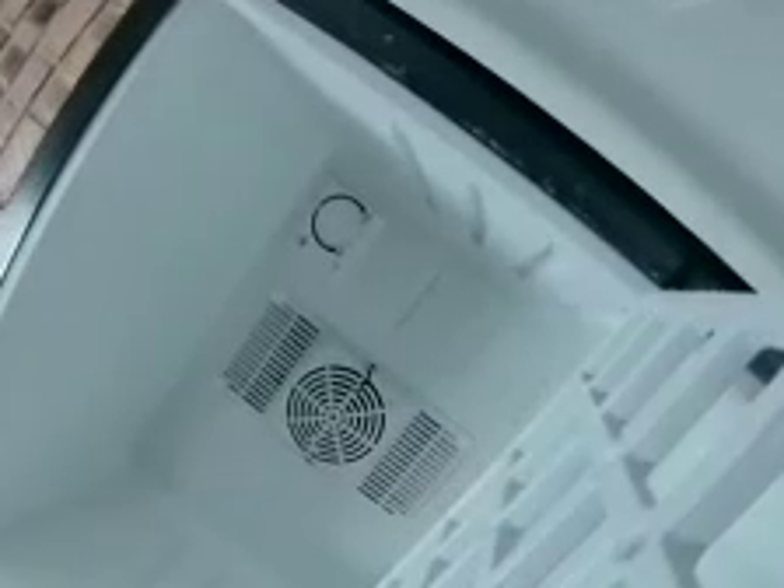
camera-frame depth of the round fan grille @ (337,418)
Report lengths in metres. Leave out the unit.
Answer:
0.417
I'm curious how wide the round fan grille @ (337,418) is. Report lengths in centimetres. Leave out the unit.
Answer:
7.7
